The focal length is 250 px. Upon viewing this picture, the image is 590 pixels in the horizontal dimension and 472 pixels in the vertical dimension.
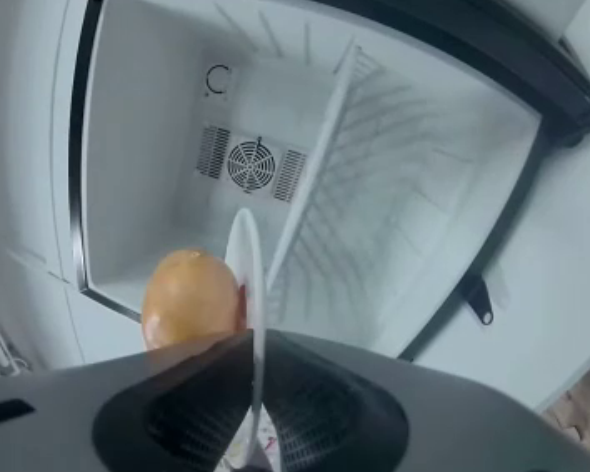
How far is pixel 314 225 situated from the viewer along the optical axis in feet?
1.480

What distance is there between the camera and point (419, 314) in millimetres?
281

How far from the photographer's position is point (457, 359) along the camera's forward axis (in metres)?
0.257

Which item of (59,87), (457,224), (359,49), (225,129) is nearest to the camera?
(359,49)

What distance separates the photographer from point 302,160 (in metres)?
0.400

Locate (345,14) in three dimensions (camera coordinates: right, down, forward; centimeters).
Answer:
(4.3, -16.2, 14.5)

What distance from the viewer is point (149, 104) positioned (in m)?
0.264

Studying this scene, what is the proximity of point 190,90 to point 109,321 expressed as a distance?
1.574 m

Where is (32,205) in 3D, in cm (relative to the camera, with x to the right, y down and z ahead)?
(-146.5, -12.4, 97.3)

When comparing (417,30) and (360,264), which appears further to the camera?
(360,264)

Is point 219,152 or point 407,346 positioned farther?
point 219,152

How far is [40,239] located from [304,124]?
168.5 cm

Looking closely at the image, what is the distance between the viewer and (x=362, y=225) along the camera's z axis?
0.444m

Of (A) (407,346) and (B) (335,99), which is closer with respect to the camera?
(B) (335,99)

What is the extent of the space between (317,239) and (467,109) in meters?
0.309

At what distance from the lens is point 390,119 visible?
36.1cm

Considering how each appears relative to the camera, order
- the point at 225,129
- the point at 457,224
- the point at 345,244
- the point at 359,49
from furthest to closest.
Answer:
the point at 345,244 → the point at 225,129 → the point at 457,224 → the point at 359,49

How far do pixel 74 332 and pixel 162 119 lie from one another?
6.744 feet

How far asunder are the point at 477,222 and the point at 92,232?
1.417 ft

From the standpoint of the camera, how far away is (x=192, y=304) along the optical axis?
137mm

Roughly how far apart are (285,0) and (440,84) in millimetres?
160

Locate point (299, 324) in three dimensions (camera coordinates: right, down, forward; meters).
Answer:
(0.008, 0.135, 0.382)

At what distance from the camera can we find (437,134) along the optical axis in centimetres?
33.0
